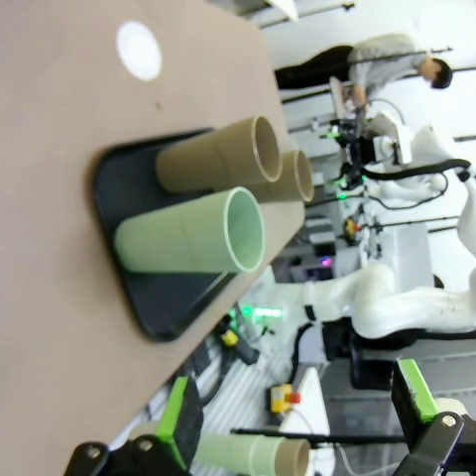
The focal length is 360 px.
- With the gripper at the image centre, which of its sides is less likely to bump the black tray near (166, 299), right or left?
- right
- If a grasp were aimed at the exact centre of this view, on which side of the black tray near (166, 299) would the gripper close, left or right?
- right
